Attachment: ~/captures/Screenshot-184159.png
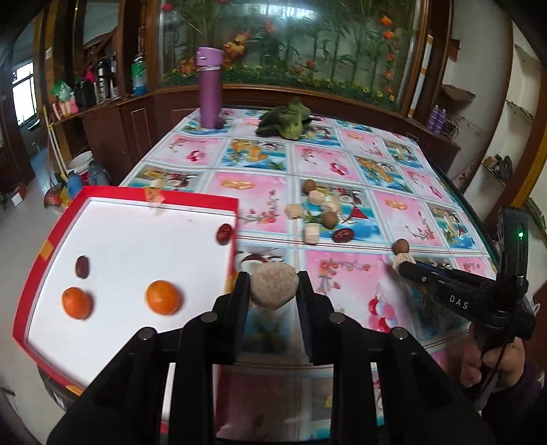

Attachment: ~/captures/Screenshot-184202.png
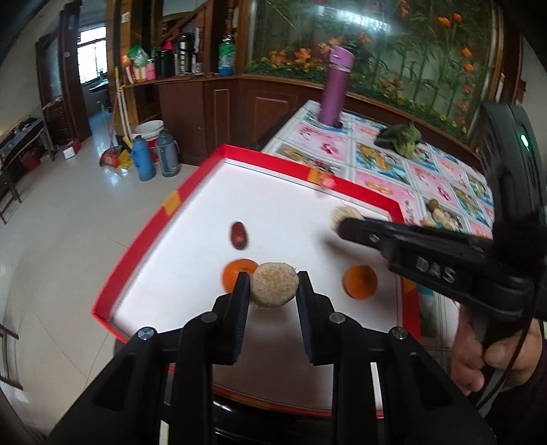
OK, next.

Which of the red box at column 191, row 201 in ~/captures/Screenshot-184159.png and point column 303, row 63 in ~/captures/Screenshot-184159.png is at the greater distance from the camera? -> point column 303, row 63 in ~/captures/Screenshot-184159.png
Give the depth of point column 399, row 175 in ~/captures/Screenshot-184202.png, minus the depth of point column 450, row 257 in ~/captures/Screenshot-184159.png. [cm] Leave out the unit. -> 10.3
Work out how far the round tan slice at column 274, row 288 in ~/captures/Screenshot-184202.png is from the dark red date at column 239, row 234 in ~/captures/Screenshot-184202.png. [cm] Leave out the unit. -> 9.6
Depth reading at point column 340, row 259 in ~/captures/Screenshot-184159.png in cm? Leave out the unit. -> 24.6
